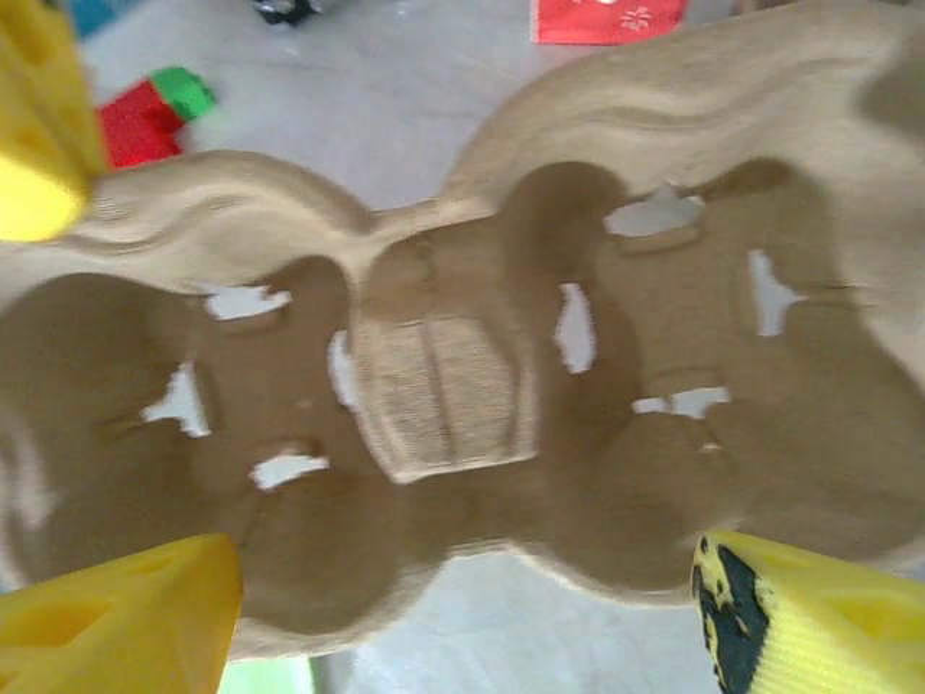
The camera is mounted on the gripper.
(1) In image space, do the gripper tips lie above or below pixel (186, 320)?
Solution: below
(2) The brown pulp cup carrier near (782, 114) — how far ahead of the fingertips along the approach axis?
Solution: about 36 mm
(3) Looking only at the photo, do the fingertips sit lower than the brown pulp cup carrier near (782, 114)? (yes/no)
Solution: yes
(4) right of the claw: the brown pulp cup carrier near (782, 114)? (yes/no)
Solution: yes
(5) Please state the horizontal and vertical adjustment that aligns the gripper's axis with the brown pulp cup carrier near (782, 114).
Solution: 54 mm to the right, 66 mm up
